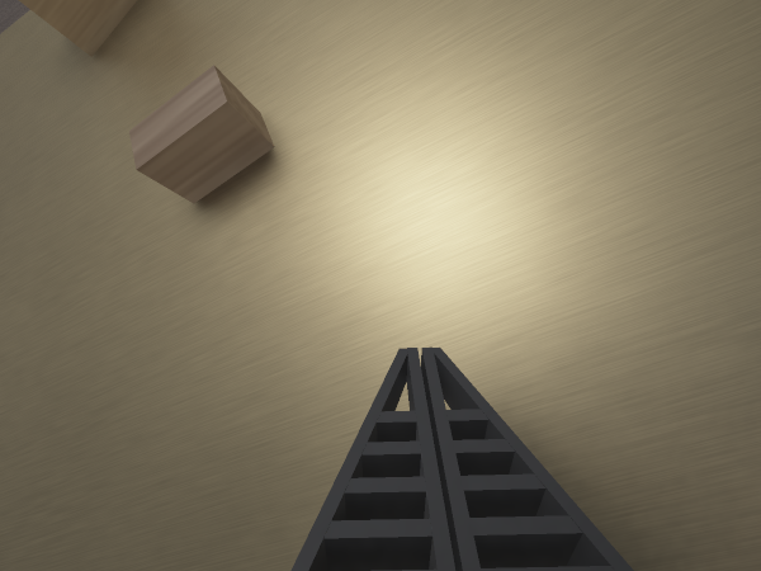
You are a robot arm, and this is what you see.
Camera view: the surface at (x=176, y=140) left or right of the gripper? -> Going by the photo, left.
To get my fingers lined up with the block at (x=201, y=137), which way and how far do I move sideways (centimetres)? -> Probably 7.2 centimetres left.
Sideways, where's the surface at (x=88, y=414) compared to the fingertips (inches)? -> 4.8 inches left to line up with the surface at (x=88, y=414).
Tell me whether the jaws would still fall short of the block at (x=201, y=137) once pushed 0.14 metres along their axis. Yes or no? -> No.
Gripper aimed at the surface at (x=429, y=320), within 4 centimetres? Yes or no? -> Yes.
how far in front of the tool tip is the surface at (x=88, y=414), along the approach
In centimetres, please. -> It's 4.5 centimetres.
